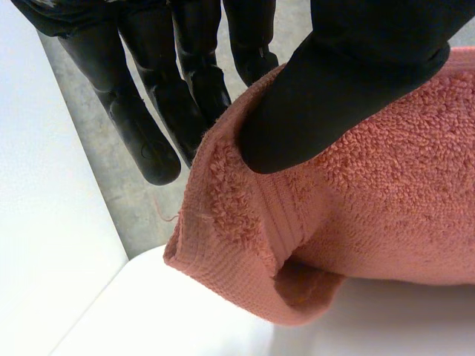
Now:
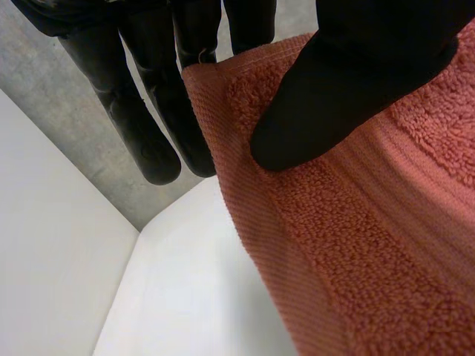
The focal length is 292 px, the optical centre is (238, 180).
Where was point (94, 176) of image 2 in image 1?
[111, 200]
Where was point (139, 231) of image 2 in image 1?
[129, 258]
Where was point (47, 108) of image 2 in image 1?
[96, 136]
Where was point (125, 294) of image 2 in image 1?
[97, 311]
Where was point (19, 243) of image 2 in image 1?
[34, 239]
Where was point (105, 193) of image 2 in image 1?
[113, 217]
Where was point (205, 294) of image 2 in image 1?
[161, 332]
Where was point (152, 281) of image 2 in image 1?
[123, 307]
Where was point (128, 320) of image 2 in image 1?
[91, 334]
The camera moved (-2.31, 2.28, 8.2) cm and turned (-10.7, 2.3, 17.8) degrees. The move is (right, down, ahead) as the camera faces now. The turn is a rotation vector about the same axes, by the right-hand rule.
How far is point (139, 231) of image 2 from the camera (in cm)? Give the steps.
Match in image 1: (129, 258)
Lens distortion: small
With the camera's turn undone = (129, 258) rotated by (10.7, -2.3, -17.8) degrees = (141, 233)
Disparity in x = 141 - 139 = 2 px, too small to triangulate
Depth ~ 60.6 cm
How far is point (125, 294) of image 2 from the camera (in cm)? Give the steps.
Match in image 1: (97, 311)
Lens distortion: small
With the camera's turn undone = (97, 311) rotated by (10.7, -2.3, -17.8) degrees = (130, 288)
Disparity in y = 288 - 294 = -6 px, too small to triangulate
Depth ~ 41.9 cm
